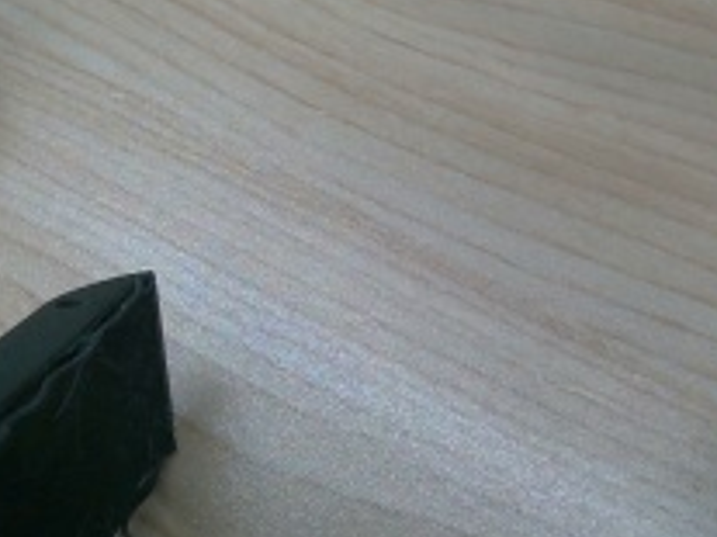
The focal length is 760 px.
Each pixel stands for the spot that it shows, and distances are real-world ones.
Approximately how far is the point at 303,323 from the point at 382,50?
0.166 feet

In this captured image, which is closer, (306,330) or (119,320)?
(119,320)

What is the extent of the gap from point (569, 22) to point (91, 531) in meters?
0.105

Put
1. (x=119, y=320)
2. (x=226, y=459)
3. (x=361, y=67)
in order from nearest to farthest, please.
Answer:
1. (x=119, y=320)
2. (x=226, y=459)
3. (x=361, y=67)

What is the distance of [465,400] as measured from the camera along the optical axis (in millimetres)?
101

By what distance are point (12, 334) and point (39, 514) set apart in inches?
0.68

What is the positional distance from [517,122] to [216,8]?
58 millimetres

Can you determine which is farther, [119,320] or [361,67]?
[361,67]

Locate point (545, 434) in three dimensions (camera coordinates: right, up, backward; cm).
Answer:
(2.5, -2.2, -9.8)

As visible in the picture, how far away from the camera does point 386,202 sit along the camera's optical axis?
0.115 meters

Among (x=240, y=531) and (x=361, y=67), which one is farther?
(x=361, y=67)

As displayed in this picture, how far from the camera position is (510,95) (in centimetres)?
12.1

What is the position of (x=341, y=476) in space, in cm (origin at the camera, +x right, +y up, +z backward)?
(-0.2, -2.7, -9.9)

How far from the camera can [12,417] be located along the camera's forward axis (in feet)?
0.209

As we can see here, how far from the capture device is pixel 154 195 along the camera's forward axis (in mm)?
121

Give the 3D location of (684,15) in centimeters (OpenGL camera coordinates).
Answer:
(5.7, 4.4, -12.5)

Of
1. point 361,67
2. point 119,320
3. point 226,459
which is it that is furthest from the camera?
point 361,67

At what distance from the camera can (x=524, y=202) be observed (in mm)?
113

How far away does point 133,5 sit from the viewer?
0.140 m

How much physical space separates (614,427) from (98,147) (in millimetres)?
91

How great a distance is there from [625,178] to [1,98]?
10.4cm

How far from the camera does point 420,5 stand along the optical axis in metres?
0.132

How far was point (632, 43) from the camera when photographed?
0.123m
